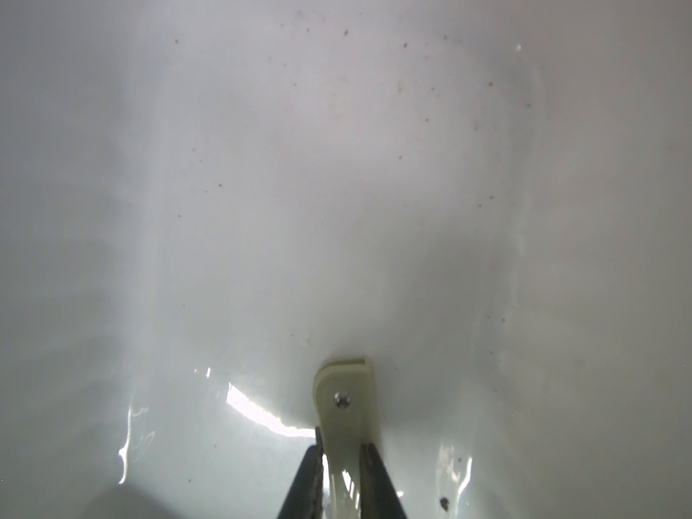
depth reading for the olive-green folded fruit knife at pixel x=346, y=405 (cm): 10.4
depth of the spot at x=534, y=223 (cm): 10.1
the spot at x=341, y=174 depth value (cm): 10.0
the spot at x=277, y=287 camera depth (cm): 10.4
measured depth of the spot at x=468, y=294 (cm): 10.4
